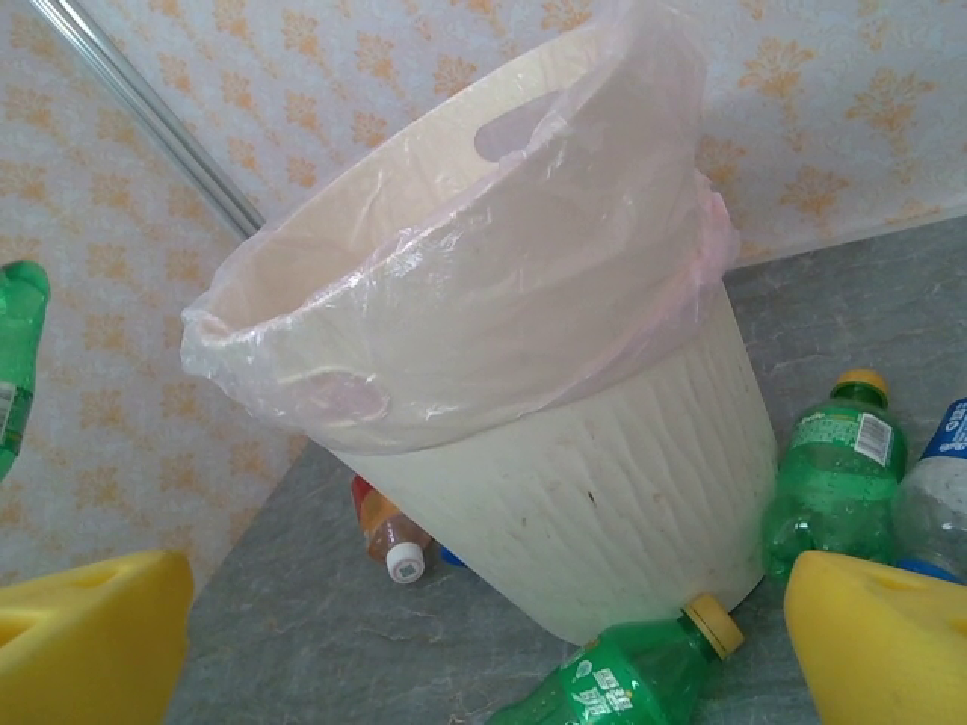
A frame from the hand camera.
Question: If a sensor reports each object's distance from the lens in meters, which reading would be lower, the orange-red bottle at pixel (398, 542) or the green bottle at pixel (843, 464)?
Answer: the green bottle

Question: Pushing it away from the image centre, which direction does the green bottle at pixel (843, 464) go: left or right?
Answer: right

Question: If the camera's near clipping plane were pushed steadily outward, which of the green bottle at pixel (843, 464) or the orange-red bottle at pixel (398, 542) would get clipped first?
Answer: the green bottle

Question: If the orange-red bottle at pixel (398, 542) and the green bottle at pixel (843, 464) traded places in a tray, with the orange-red bottle at pixel (398, 542) moving to where the green bottle at pixel (843, 464) is, which way in the image would the orange-red bottle at pixel (398, 542) move, right or left?
Answer: right

